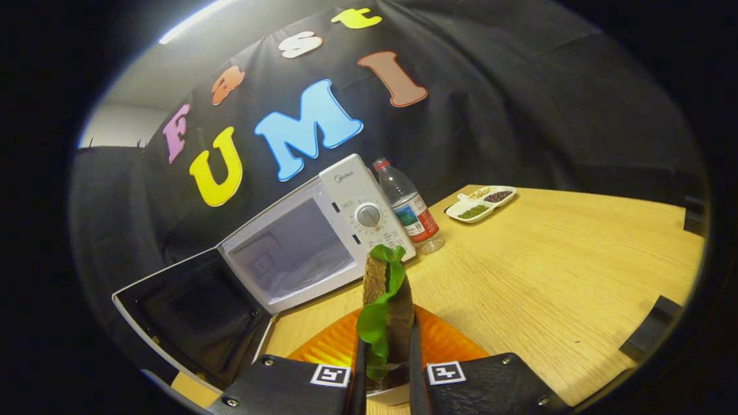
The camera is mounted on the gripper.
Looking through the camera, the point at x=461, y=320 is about 19.3 centimetres away.
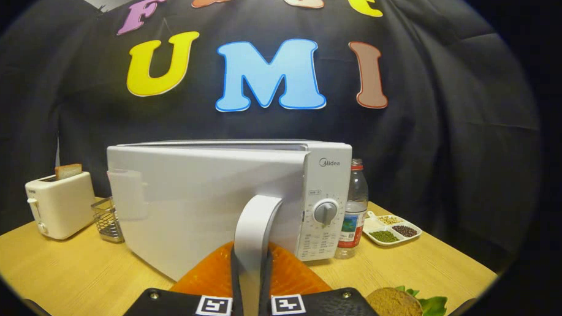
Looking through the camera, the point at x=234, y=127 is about 59.3 centimetres away.
